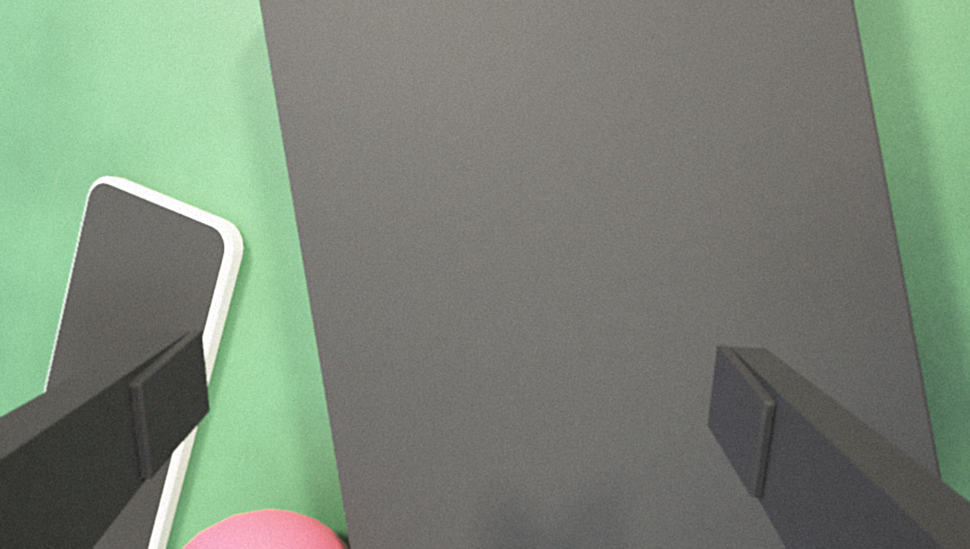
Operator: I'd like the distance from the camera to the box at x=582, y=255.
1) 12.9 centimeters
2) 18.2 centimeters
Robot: 2
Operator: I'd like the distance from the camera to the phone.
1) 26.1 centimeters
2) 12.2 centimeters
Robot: 1
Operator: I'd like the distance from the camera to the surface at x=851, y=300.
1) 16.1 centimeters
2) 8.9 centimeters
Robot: 1
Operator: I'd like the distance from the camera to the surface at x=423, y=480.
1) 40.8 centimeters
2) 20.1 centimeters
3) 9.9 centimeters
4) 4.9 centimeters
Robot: 2
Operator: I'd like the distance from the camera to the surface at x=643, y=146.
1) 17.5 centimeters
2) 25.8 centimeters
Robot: 1
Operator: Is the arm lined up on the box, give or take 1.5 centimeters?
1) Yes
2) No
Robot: 2
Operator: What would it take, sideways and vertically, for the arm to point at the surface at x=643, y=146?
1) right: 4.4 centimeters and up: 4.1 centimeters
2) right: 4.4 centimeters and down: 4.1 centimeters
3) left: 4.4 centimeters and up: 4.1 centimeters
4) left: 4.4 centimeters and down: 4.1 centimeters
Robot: 1
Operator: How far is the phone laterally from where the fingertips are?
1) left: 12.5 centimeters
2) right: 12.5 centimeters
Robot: 1
